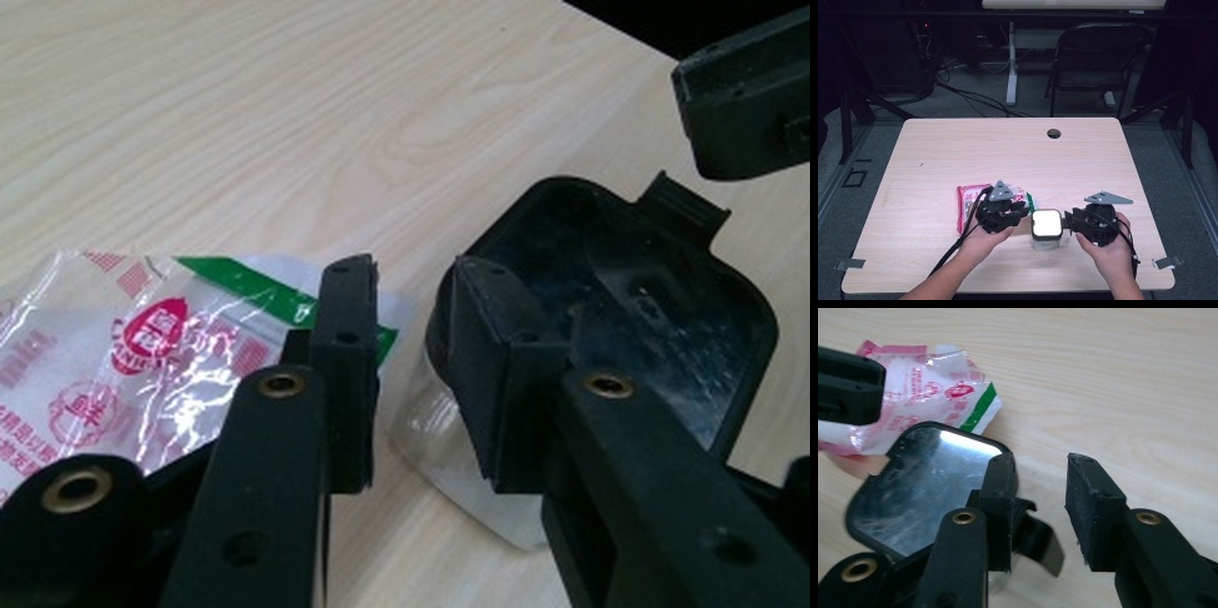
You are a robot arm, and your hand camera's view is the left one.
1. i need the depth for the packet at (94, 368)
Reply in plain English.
The camera sees the packet at (94, 368) at a depth of 166 millimeters.
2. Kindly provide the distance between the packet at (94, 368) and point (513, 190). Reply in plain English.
The real-world distance between the packet at (94, 368) and point (513, 190) is approximately 208 millimeters.
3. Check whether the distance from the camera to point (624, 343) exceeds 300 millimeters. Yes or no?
no
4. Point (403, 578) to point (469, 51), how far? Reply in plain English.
A string stretched from point (403, 578) to point (469, 51) would measure 307 millimeters.
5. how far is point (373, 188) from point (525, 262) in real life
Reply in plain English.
The direct distance between point (525, 262) and point (373, 188) works out to 144 millimeters.
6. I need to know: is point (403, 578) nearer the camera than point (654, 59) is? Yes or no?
yes
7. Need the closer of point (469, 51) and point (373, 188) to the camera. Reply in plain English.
Of point (469, 51) and point (373, 188), the camera is closer to point (373, 188).
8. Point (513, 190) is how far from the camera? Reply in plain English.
The depth at point (513, 190) is 285 millimeters.
